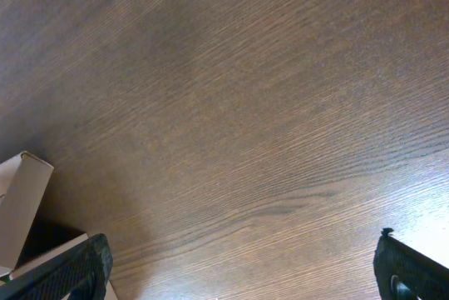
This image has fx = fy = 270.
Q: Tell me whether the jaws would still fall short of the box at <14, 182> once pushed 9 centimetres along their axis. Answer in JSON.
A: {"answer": true}
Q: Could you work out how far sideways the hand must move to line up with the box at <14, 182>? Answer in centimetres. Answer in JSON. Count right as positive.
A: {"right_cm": -26.6}
